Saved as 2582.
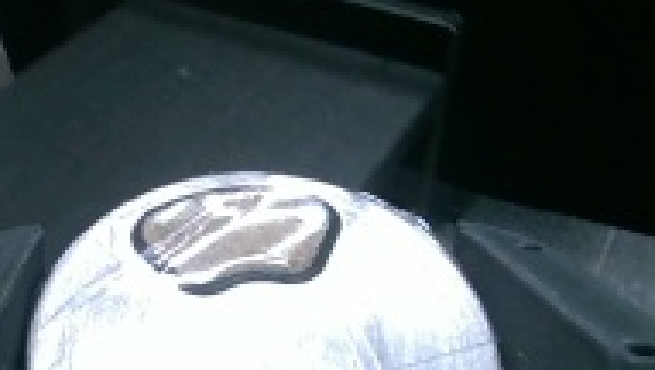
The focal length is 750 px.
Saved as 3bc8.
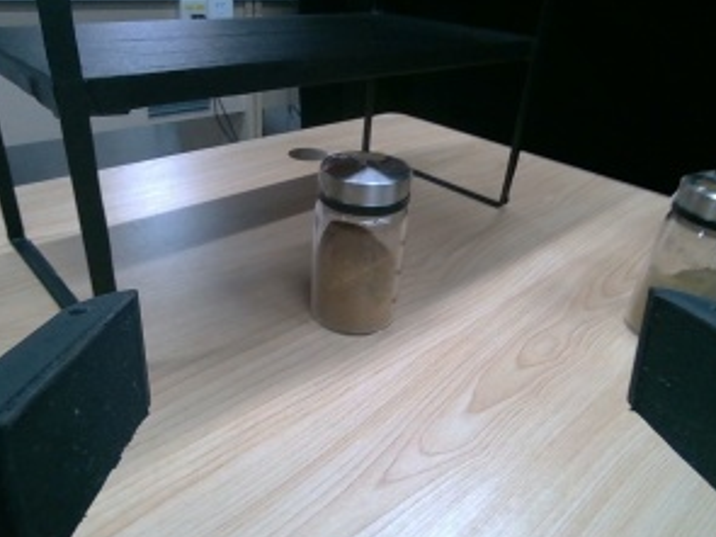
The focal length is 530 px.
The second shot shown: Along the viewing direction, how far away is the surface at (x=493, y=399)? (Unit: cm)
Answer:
39.1 cm.
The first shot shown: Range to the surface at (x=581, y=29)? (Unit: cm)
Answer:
106.9 cm.
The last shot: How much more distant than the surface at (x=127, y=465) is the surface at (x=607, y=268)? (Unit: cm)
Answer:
28.1 cm.
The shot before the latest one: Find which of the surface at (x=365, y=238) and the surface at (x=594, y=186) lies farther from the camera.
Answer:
The surface at (x=594, y=186).
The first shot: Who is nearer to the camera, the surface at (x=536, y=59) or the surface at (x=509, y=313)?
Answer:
The surface at (x=509, y=313).
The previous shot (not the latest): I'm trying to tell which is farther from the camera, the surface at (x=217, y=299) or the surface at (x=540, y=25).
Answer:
The surface at (x=540, y=25).
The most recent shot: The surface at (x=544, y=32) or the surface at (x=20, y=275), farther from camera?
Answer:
The surface at (x=544, y=32).
